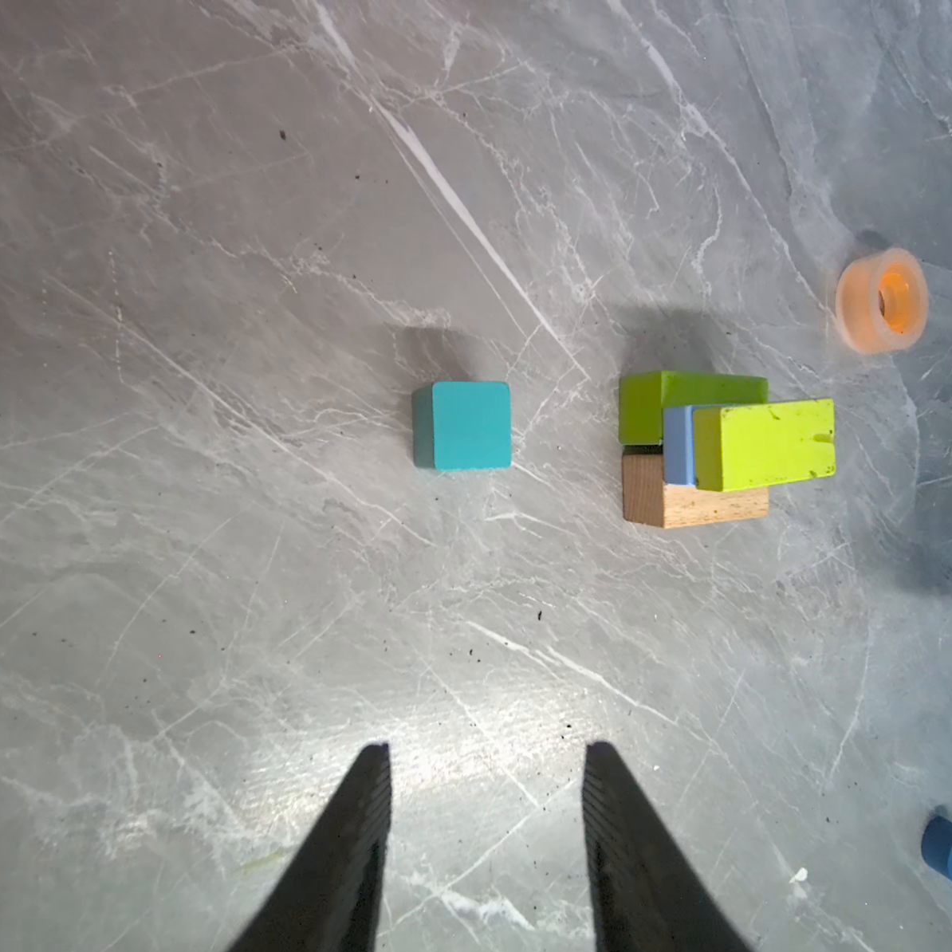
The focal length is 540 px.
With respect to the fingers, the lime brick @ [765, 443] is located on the right.
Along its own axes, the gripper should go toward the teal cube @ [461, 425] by 8mm left and 15mm up.
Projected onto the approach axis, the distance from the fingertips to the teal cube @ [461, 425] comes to 117mm.
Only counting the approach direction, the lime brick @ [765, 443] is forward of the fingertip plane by 125mm.
